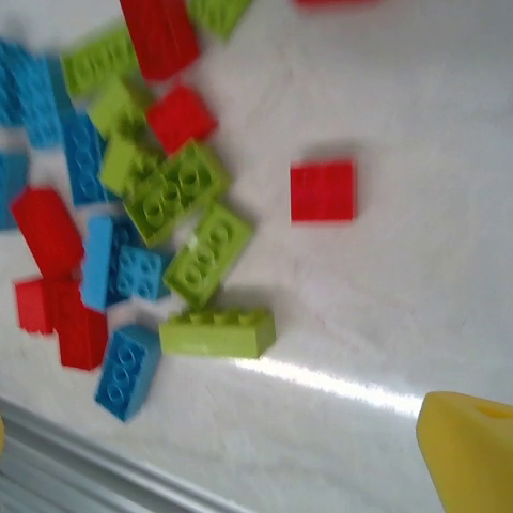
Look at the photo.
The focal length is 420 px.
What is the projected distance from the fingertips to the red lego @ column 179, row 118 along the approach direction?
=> Something like 7.4 inches.
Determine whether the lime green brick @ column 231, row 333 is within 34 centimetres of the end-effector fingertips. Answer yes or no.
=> yes
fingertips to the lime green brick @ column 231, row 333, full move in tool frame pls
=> It's 0.6 inches right, 2.8 inches down and 4.9 inches forward.
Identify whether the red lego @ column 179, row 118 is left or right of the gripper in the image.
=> Left, I think.
